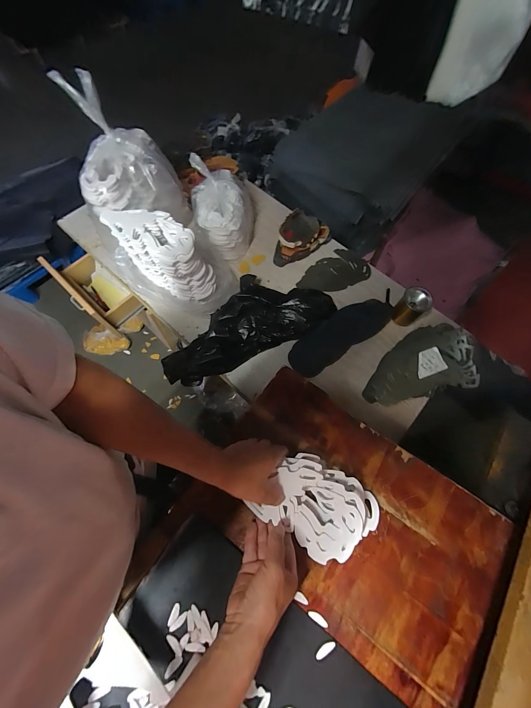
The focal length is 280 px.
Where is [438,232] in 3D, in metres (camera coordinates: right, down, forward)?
(0.913, -0.641, 1.485)

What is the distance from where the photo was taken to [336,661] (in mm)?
413

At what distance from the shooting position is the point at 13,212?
5.118 ft

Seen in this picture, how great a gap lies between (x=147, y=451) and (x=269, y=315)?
1.458 ft

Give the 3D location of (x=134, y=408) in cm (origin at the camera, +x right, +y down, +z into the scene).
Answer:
(-15.9, 6.6, 34.2)

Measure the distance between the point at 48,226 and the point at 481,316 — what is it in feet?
8.146

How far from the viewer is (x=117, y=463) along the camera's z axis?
14.55 inches

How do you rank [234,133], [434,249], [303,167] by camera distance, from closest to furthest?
1. [303,167]
2. [434,249]
3. [234,133]

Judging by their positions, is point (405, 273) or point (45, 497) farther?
point (405, 273)

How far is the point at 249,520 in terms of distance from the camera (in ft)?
1.569

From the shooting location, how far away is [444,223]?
153.9 cm

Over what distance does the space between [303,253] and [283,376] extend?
44.6 centimetres

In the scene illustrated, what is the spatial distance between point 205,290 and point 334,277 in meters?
0.385

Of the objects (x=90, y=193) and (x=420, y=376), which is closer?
(x=420, y=376)

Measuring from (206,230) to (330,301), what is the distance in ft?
1.299

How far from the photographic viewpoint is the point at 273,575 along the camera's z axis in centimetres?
36.5

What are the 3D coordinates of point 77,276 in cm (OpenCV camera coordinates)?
(-67.1, -27.5, 100.5)

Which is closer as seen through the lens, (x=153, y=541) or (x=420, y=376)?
(x=153, y=541)

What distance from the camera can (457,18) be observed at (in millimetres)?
265

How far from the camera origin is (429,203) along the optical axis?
1.529 metres

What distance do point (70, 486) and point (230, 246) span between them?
27.68 inches

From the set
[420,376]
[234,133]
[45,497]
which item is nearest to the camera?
[45,497]

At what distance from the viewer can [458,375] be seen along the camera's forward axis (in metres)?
0.592
